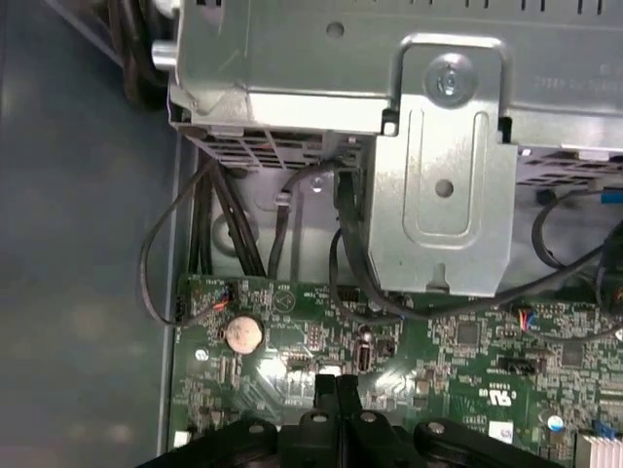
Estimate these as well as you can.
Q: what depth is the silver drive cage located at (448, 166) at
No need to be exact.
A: 13 centimetres from the camera.
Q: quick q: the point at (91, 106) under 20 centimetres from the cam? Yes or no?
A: Yes
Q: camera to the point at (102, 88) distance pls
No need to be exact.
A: The camera is 13 centimetres from the point at (102, 88).
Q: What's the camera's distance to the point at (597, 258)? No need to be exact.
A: The point at (597, 258) sits about 19 centimetres away.
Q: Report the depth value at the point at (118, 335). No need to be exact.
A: Depth: 16 centimetres.
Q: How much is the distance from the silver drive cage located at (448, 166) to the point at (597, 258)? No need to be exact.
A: Best guess: 12 centimetres.
